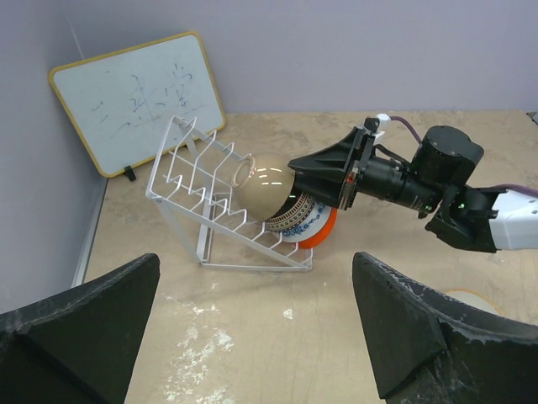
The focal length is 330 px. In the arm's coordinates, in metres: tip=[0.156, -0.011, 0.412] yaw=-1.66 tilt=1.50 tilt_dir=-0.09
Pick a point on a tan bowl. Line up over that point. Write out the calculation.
Tan bowl: at (262, 180)
Going straight down, the gripper lands at: (248, 395)
Offset right in the picture ≈ 0.009 m
Offset up in the picture ≈ 0.251 m
Picture right, in the arm's axes = (cos(yaw), sin(yaw)) = (cos(-1.66), sin(-1.66)) = (-0.089, -0.996)
Picture up, in the arm's axes = (-sin(yaw), cos(yaw)) = (0.996, -0.089)
Move = offset right × picture right + offset up × picture up = 0.009 × (-0.089, -0.996) + 0.251 × (0.996, -0.089) = (0.249, -0.031) m
New position = tip + move = (0.156, -0.011) + (0.249, -0.031) = (0.405, -0.042) m
Distance to move = √(0.249² + (-0.031)²) = 0.251 m
Already lined up (within 0.02 m)? 0.251 ≥ 0.02, so no
